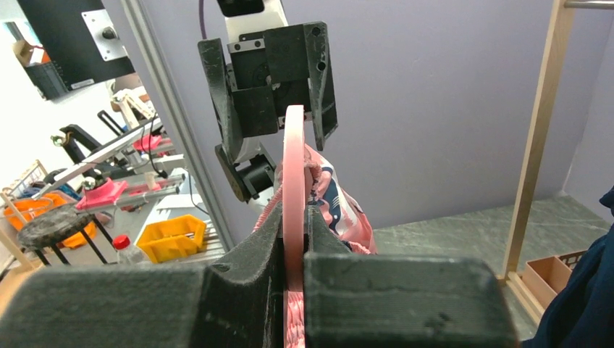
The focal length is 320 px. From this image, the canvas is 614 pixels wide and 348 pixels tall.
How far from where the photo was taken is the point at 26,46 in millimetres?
3190

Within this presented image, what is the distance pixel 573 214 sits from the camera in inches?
32.95

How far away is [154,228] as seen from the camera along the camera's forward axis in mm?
998

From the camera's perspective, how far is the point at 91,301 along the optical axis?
3.1cm

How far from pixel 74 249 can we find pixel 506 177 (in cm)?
280.6

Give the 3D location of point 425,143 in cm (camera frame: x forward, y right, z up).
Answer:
(82.5, 29.7, 7.5)

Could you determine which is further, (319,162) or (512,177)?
(512,177)

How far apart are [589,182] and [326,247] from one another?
107.8 cm

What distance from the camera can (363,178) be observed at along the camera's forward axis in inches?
33.90

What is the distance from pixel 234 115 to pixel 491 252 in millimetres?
752

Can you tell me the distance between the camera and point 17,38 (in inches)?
125.65

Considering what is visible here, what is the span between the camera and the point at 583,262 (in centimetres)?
28.6

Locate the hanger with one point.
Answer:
[293,159]

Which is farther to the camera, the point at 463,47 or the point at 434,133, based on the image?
the point at 434,133

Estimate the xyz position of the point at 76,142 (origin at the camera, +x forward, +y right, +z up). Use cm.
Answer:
(120.7, -91.8, 11.6)

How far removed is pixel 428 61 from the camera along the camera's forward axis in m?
0.72

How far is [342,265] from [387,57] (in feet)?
2.47

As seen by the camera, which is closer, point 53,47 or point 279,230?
point 279,230
